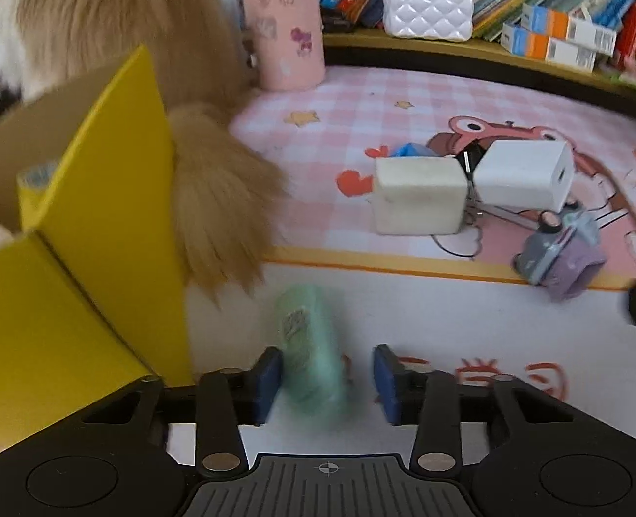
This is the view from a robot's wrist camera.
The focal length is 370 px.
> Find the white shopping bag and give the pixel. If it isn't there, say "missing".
missing
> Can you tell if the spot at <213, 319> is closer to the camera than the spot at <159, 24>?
Yes.
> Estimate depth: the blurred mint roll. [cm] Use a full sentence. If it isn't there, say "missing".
The distance between the camera and the blurred mint roll comes out to 14.1 cm.
